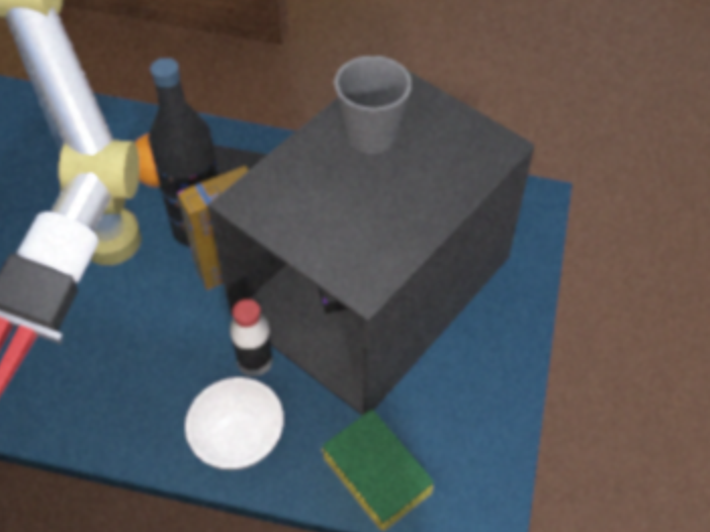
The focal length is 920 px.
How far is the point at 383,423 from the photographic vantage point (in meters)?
1.095

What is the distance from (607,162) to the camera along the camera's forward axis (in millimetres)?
2248

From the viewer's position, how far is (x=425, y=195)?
1.032 metres

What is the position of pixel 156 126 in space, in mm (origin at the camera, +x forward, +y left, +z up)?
(1108, 236, 167)

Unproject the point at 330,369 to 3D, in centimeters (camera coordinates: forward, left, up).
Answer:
(116.5, 2.9, -12.7)

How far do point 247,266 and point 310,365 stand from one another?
14.6cm

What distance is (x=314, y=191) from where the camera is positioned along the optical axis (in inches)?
40.76

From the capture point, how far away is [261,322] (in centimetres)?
109.8

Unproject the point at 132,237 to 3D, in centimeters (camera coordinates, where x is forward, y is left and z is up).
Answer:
(124.5, 29.3, 3.9)

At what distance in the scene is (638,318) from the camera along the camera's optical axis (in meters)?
1.999

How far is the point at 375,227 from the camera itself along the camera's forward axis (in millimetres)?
1007

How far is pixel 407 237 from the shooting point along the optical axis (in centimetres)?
99.9

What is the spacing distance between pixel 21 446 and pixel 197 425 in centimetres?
20.5

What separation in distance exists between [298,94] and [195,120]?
1.295 meters

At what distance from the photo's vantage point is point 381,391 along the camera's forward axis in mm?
1120
